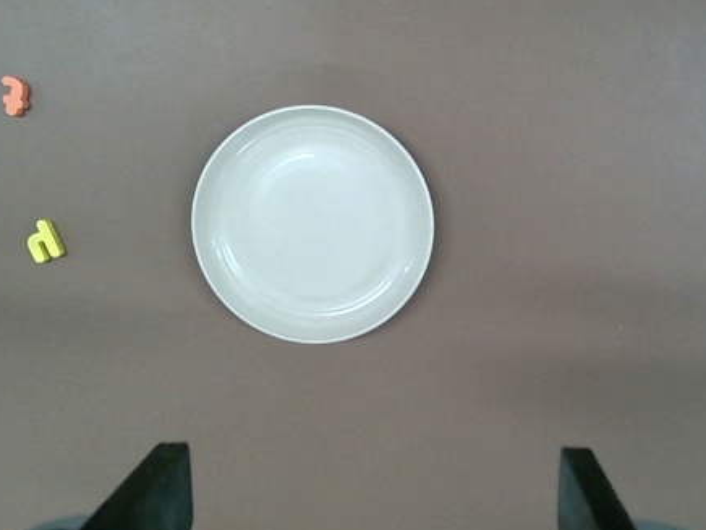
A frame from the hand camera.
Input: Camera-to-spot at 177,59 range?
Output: 52.7 centimetres
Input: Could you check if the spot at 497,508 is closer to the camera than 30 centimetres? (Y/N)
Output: N
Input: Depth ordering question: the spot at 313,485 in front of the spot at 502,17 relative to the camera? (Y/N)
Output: N
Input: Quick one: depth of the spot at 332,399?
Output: 57.7 centimetres
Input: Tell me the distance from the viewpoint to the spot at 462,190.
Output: 52.8 centimetres
